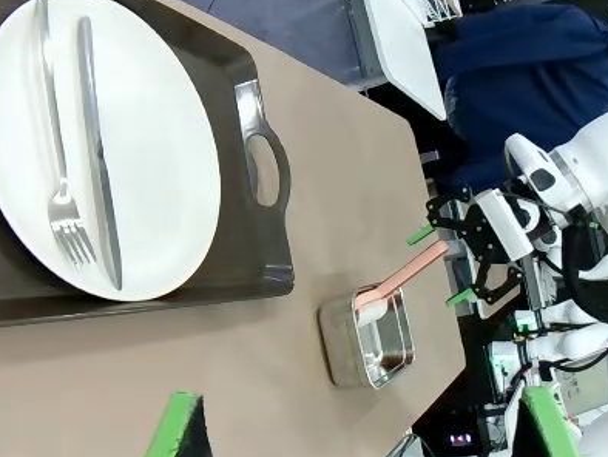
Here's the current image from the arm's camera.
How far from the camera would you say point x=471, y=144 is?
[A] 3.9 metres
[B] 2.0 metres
[B]

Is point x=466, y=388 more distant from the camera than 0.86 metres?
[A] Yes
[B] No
[A]

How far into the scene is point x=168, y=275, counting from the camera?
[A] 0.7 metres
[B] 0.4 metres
[B]

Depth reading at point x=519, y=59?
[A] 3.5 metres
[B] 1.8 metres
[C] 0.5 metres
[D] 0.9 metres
[B]

